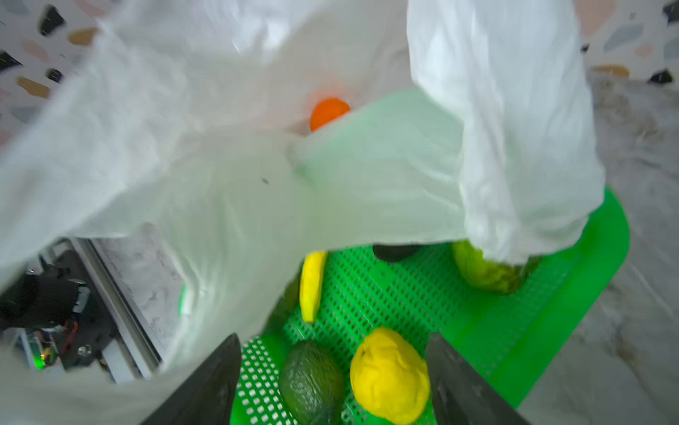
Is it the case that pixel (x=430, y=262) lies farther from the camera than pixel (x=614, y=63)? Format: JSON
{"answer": false}
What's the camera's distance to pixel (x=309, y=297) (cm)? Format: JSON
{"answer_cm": 27.6}
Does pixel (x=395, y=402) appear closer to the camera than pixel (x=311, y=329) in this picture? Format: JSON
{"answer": true}
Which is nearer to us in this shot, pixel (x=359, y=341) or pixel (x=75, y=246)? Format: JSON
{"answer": "pixel (x=359, y=341)"}
